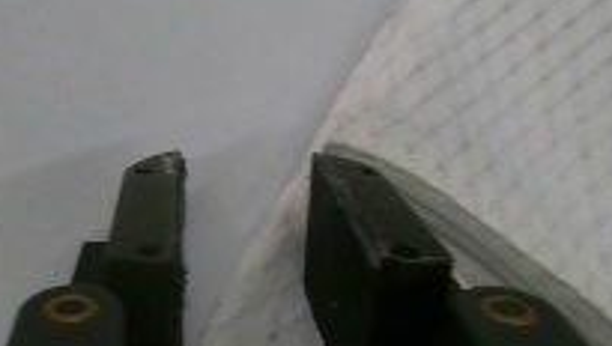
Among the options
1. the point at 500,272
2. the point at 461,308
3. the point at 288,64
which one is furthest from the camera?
the point at 288,64

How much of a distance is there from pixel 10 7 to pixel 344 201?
8.4 cm

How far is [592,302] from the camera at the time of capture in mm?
123

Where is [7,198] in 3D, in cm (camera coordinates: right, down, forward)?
(-5.4, 0.4, 11.0)

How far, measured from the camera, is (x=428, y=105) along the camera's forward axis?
0.454 feet

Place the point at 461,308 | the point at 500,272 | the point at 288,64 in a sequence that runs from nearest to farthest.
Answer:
the point at 461,308 → the point at 500,272 → the point at 288,64

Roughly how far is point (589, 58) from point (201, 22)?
8.8 cm

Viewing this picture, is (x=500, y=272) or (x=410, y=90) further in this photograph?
(x=410, y=90)

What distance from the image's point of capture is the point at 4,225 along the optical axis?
0.353 ft

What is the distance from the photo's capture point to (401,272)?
0.076m

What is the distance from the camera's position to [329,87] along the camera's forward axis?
14.0 centimetres

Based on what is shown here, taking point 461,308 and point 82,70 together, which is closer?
point 461,308

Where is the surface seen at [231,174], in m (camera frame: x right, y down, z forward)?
(-0.015, 0.000, 0.126)

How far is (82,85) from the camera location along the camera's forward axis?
12.3 centimetres

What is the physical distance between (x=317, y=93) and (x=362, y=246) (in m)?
0.065

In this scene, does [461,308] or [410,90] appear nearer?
[461,308]

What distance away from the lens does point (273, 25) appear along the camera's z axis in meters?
0.143

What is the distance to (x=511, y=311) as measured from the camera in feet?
0.252

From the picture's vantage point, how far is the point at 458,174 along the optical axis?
0.128 metres

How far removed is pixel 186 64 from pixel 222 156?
0.021 meters

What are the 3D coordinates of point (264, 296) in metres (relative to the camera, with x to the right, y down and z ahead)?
(-0.007, 0.019, 0.102)

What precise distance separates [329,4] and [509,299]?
0.091 metres

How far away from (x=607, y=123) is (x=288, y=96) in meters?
0.067
